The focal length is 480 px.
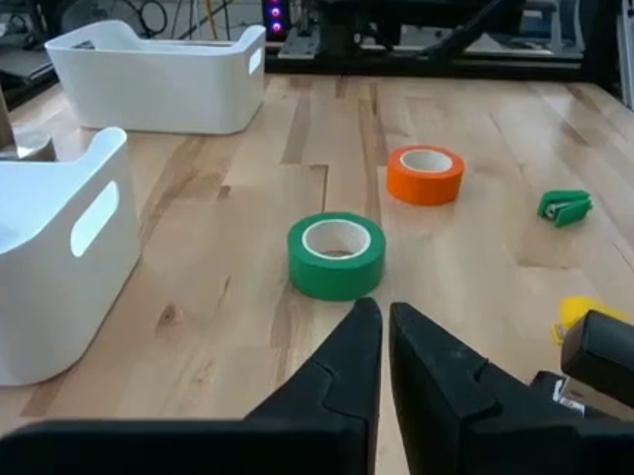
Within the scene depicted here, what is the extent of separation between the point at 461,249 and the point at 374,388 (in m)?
0.276

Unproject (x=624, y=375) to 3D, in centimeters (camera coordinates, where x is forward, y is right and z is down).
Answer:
(18.0, 12.1, 5.4)

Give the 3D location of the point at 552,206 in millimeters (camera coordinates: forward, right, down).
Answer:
(354, 180, -24)

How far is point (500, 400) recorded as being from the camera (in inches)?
2.41

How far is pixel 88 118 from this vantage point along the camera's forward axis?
1.639ft

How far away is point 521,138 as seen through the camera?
0.489 metres

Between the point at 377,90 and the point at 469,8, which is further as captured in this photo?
the point at 469,8

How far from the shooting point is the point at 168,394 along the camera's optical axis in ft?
0.760

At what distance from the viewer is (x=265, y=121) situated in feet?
1.716

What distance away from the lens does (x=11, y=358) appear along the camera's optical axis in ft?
0.726

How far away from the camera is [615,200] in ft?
1.263

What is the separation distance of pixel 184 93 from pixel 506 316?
14.04 inches

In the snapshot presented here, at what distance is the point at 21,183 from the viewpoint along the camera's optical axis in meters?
0.309

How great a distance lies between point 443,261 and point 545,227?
0.314ft

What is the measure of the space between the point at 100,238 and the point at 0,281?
0.064 meters

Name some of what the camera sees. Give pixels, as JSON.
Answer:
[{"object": "green tape", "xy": [337, 253]}]

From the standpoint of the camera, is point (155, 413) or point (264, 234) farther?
point (264, 234)

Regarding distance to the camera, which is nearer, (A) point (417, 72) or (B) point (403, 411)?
(B) point (403, 411)
